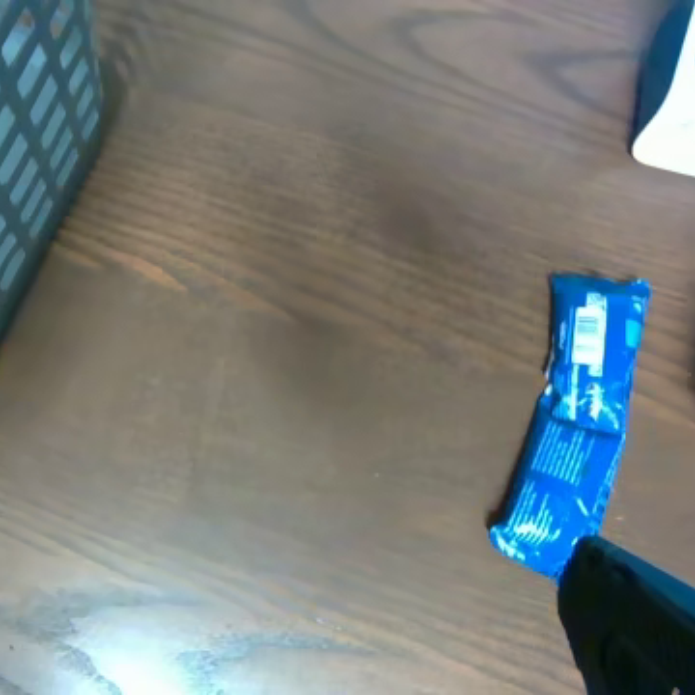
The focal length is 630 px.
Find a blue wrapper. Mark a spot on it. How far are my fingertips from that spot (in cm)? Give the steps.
Where the fingertips would meet: at (252, 570), depth ≈ 9.5 cm
Blue wrapper: at (578, 431), depth ≈ 37.5 cm
Ahead = object depth - fingertip depth = 37.5 - 9.5 = 28.0 cm
Right of the fingertips ≈ 19.3 cm
Down from the fingertips ≈ 1.6 cm
Distance = √(ahead² + right² + down²) = √(28.0² + 19.3² + 1.6²) = 34.0 cm
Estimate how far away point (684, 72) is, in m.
0.392
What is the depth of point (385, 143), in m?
0.452
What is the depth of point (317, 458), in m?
0.393
